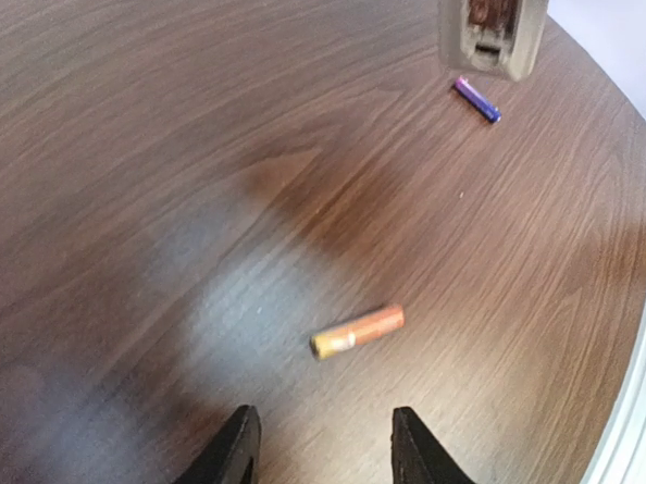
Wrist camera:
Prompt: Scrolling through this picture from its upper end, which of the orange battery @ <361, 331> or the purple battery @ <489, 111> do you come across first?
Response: the purple battery

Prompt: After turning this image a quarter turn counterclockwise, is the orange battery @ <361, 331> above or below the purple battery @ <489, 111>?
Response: below

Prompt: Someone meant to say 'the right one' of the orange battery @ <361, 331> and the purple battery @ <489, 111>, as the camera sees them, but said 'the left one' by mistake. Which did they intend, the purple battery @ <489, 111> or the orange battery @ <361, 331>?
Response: the purple battery

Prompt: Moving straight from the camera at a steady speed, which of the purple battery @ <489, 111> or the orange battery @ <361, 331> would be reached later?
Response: the purple battery

